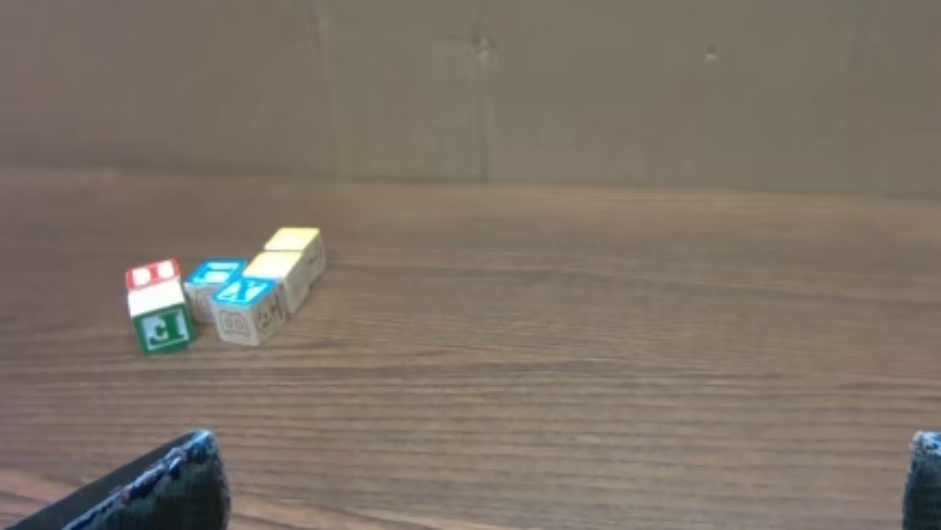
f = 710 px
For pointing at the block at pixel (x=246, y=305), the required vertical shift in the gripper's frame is down.
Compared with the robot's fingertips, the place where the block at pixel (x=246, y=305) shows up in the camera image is higher.
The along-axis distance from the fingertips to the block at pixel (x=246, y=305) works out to 29 cm.
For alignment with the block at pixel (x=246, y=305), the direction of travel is left.
